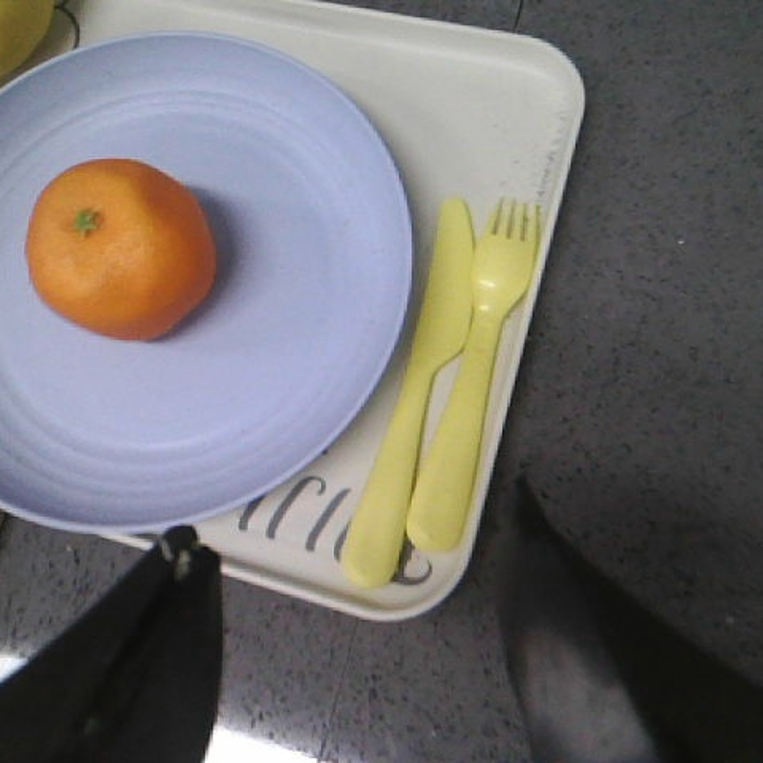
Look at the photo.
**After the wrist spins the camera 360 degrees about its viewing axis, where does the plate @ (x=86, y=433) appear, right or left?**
left

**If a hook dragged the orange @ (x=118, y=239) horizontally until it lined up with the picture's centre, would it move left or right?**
right

